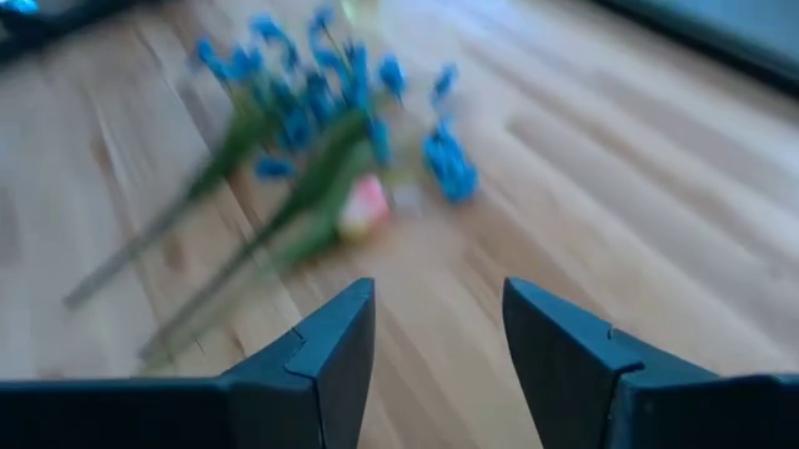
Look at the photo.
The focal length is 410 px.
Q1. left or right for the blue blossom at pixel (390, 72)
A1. Left

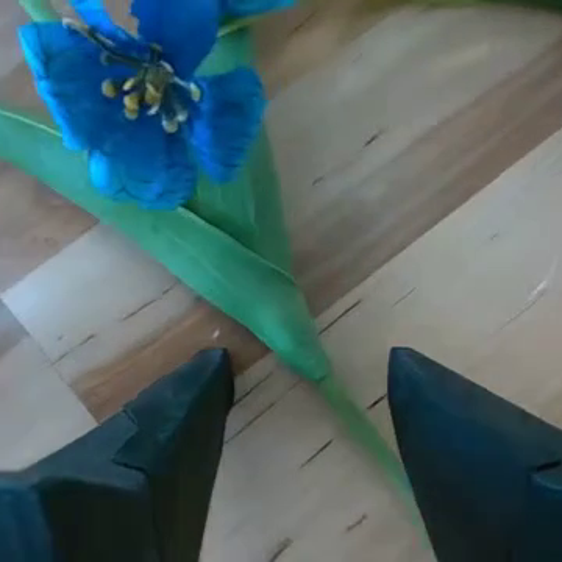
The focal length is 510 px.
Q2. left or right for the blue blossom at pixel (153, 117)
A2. Left

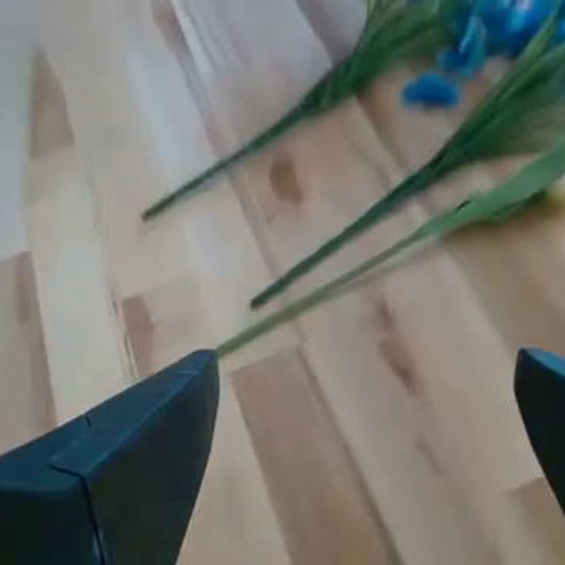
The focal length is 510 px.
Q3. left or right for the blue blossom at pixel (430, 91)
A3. Right

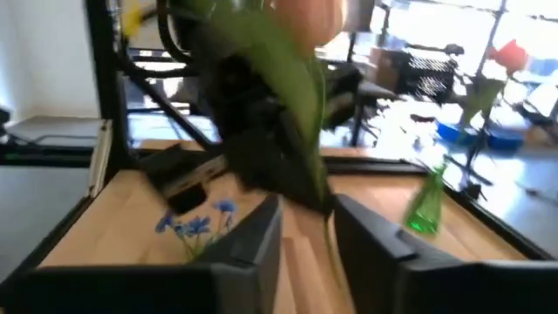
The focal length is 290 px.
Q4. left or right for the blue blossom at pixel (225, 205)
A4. Left

